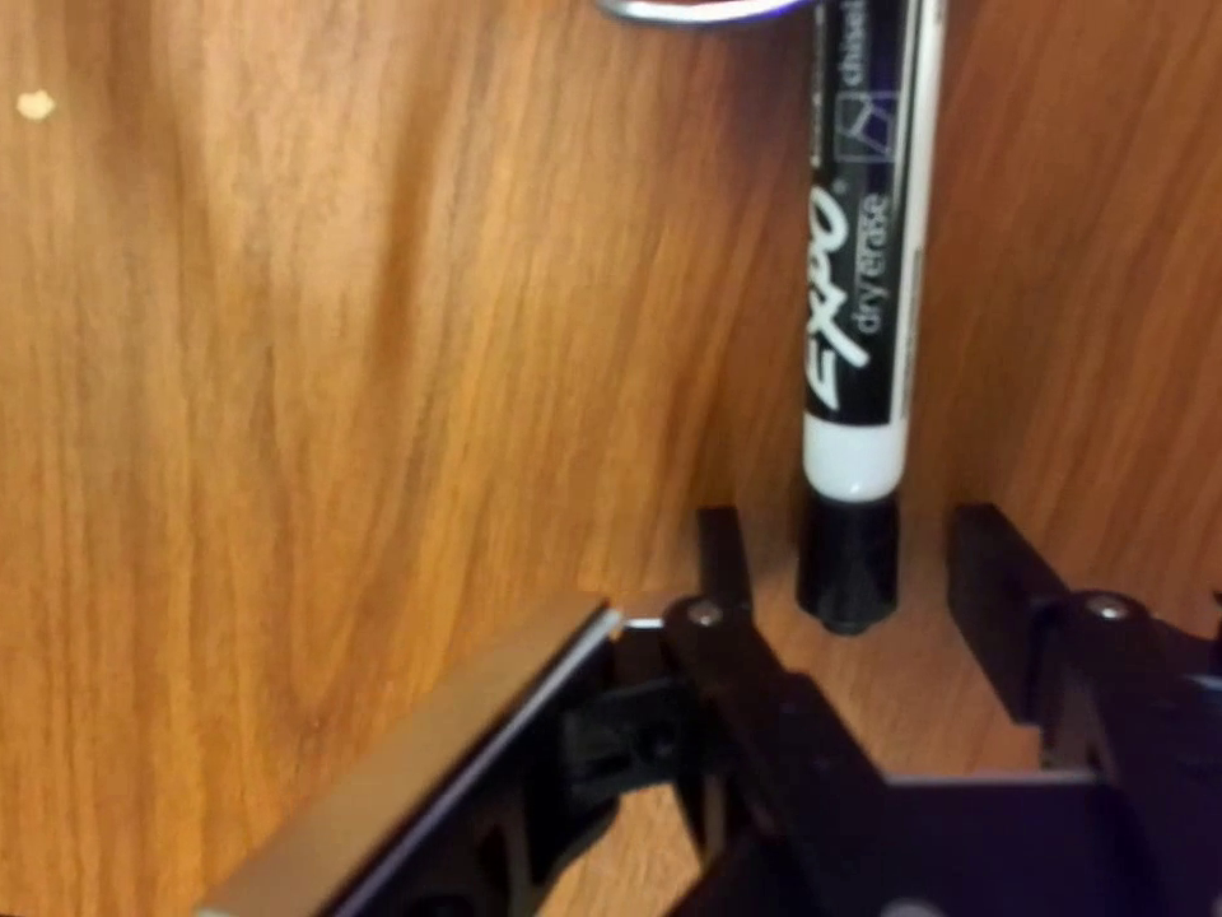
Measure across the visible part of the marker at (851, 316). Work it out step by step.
True size ≈ 1.6 cm
Edges: (807, 315), (918, 318)
Apparent size = √((918 - 807)² + (318 - 315)²) = 111 px
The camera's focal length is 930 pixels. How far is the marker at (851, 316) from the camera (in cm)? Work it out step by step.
Depth = focal length · true size / apparent size = 930 · 1.6 / 111 = 13.4 cm
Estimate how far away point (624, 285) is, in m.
0.149
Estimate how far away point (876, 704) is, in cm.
9.9
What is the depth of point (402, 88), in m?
0.138
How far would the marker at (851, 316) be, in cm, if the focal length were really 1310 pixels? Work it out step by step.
Depth = focal length · true size / apparent size = 1310 · 1.6 / 111 = 18.9 cm
